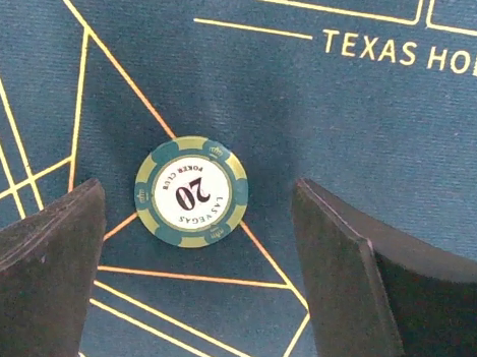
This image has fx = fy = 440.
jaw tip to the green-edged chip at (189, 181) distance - 0.007 m
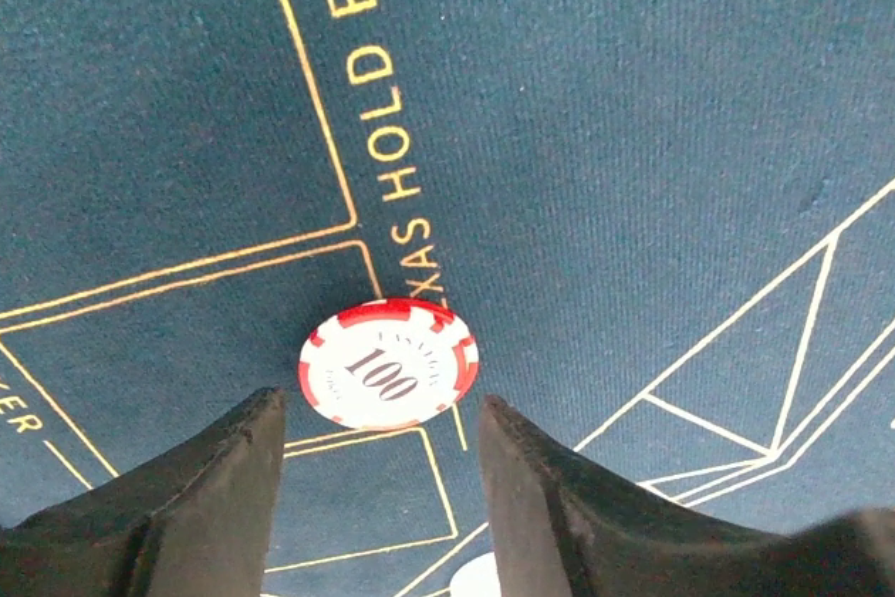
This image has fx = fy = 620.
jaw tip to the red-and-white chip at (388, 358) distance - 0.014 m
